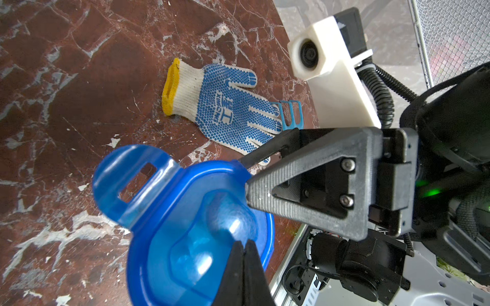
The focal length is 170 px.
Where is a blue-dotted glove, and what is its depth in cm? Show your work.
Pixel: (235, 117)
Endpoints: (167, 76), (282, 127)
Span in the image = sqrt((282 - 167)^2 + (127 - 76)^2) = 126 px
True span ≈ 21.8 cm
Depth = focal length * true span / span in the image = 170 * 21.8 / 126 = 29.4 cm
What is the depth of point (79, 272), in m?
0.165
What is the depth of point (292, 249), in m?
0.339
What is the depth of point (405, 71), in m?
0.368
